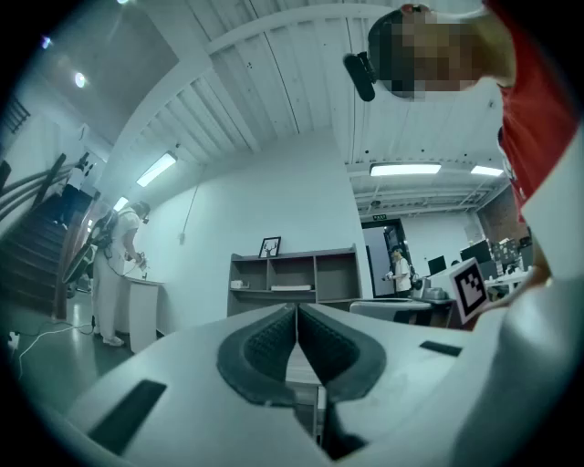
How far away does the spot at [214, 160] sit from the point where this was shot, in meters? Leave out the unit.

1.989

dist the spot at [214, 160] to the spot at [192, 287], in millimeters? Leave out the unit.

1986

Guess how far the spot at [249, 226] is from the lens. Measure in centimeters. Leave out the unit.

124.9

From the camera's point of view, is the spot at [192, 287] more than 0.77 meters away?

Yes

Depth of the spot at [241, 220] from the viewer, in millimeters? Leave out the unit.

1311

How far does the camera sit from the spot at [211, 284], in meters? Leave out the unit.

1.138

